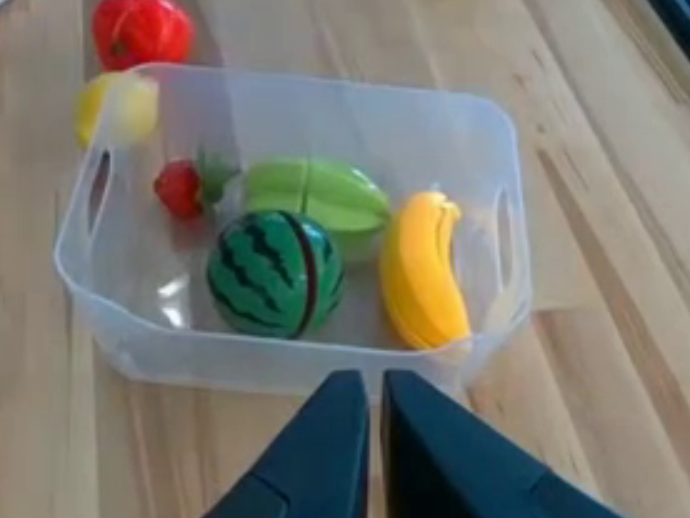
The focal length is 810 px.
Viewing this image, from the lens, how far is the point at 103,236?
1.325 feet

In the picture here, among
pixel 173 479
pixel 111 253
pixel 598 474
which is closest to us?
pixel 173 479

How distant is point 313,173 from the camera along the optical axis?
41.7cm

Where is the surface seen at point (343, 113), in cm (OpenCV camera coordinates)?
(-0.1, -7.8, 43.9)

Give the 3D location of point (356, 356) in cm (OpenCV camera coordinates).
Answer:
(0.4, 4.0, 33.8)

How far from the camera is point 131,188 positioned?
432 millimetres

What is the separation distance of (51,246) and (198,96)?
11.2 cm

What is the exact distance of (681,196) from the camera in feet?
1.650

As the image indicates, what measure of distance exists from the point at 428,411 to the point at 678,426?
1.155 ft

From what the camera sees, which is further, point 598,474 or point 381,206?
point 381,206

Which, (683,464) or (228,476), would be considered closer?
(228,476)

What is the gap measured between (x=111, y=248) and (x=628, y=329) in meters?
0.273

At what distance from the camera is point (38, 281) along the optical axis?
413 mm

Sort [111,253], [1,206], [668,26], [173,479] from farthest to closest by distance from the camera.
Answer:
1. [668,26]
2. [1,206]
3. [111,253]
4. [173,479]

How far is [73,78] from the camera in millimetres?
511

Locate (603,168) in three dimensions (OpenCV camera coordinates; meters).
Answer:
(0.159, -0.056, 0.512)

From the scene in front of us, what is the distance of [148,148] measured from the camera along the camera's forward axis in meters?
0.438

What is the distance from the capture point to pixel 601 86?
562 millimetres

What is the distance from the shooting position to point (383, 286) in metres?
0.405

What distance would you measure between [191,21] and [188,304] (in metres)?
0.239

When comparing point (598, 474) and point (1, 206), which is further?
point (1, 206)

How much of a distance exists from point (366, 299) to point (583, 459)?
13.1 centimetres

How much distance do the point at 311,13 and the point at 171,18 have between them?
12.3cm
